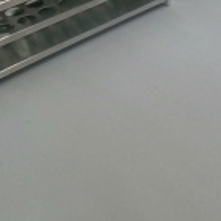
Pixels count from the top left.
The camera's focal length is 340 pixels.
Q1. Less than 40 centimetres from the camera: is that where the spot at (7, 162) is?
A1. Yes

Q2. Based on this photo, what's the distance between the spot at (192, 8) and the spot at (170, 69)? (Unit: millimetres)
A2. 127

